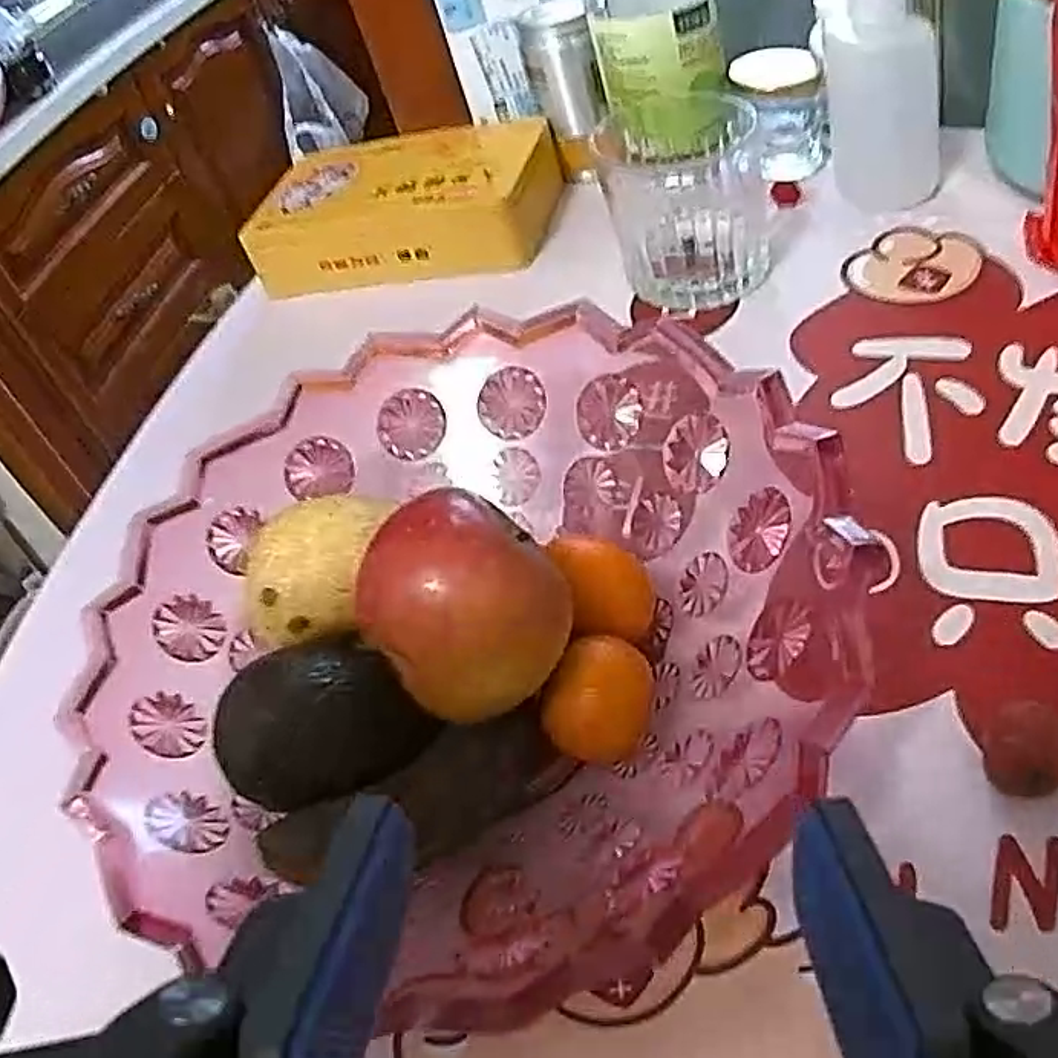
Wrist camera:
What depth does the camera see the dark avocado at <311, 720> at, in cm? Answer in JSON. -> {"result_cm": 28.1}
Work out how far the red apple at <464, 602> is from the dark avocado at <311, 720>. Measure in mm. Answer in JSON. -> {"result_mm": 69}
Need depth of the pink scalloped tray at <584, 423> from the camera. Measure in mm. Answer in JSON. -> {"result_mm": 364}
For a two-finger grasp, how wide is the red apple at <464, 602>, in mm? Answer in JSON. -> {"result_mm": 66}
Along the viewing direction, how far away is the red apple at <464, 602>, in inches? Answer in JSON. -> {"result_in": 10.2}
